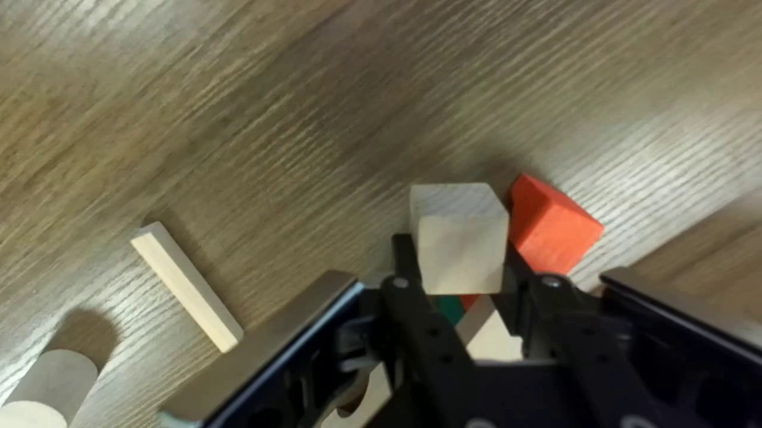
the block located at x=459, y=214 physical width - 0.03 metres
